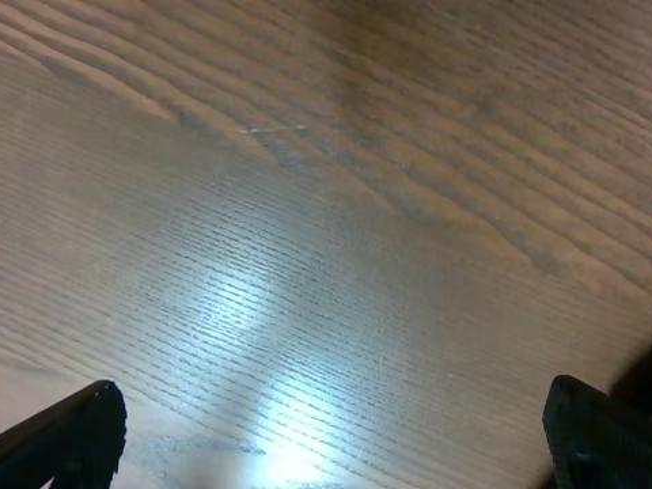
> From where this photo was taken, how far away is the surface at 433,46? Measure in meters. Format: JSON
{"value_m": 0.235}
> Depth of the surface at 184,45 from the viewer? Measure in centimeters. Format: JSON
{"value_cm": 23.8}
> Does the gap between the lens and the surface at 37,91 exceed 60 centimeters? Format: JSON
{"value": false}
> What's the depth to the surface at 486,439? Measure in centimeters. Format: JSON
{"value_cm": 28.7}
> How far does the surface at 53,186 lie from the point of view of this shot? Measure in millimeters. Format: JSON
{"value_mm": 258}
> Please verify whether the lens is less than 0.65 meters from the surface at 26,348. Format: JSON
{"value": true}
